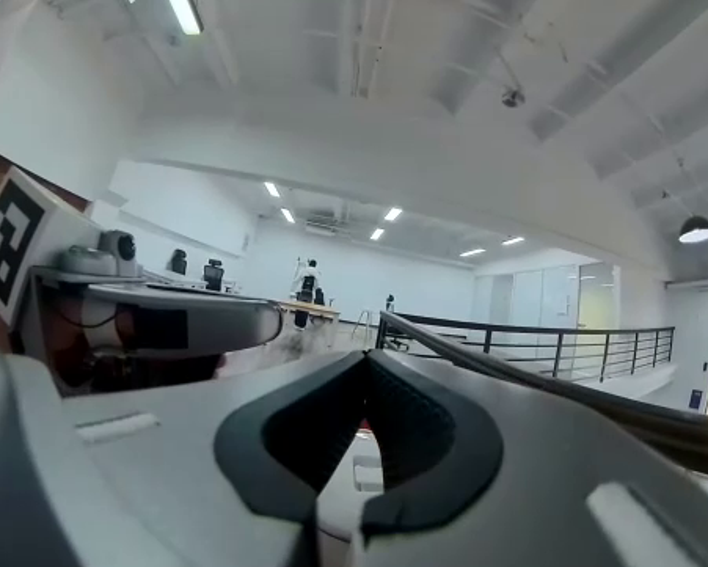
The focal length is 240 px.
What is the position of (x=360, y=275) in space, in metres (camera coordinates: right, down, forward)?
(0.156, -0.191, 5.941)

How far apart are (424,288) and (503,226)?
3604 millimetres

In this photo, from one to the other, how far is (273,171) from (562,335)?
400.0 cm

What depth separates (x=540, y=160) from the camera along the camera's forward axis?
2358 millimetres

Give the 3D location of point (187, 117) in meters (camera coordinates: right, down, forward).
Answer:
(-2.068, -1.882, 2.071)

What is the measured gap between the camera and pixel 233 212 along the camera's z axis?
18.449 ft

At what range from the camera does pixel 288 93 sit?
6.956 ft

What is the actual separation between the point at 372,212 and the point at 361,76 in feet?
11.090

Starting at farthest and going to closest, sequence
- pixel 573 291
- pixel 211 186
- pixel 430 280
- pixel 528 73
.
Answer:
pixel 430 280
pixel 211 186
pixel 573 291
pixel 528 73

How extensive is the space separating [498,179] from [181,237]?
18.414 ft

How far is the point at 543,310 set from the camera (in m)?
4.502

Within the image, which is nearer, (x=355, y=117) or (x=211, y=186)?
(x=355, y=117)

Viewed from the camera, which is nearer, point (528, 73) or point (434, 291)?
point (528, 73)

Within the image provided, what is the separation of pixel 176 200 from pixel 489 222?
5306 millimetres

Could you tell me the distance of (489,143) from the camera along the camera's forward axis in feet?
7.552

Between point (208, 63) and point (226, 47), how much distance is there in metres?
0.473

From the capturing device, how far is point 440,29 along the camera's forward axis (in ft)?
4.148

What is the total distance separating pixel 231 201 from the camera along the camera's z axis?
17.953 ft

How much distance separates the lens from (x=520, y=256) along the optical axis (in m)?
5.302

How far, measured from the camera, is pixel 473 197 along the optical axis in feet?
7.599

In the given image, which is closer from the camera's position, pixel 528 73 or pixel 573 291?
pixel 528 73

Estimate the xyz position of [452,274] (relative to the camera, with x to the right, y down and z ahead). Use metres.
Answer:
(2.612, -0.193, 5.970)

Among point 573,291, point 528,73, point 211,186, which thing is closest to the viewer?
point 528,73
